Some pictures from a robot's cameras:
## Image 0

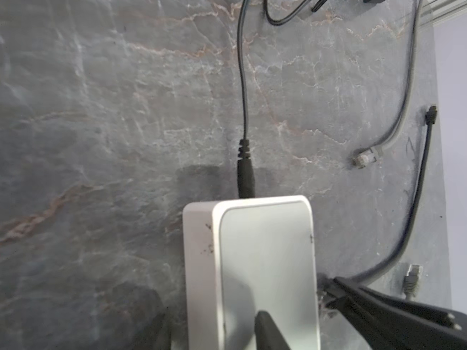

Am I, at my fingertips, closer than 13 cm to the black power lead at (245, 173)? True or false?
true
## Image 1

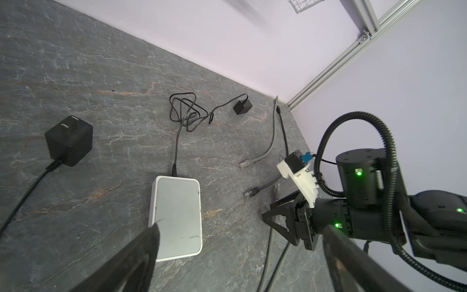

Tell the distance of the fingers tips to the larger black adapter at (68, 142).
Measured at the fingertips, my distance to the larger black adapter at (68, 142) is 21.0 cm.
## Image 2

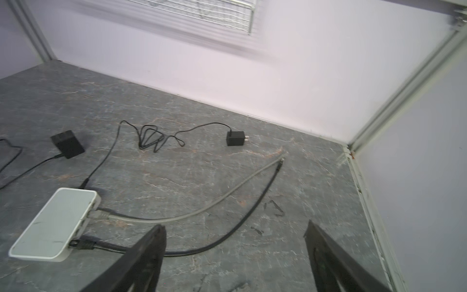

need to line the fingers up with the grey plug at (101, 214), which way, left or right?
In the photo, the grey plug at (101, 214) is found to the left of the gripper.
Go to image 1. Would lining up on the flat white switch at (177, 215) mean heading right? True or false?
false
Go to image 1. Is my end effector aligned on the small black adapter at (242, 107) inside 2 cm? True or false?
false
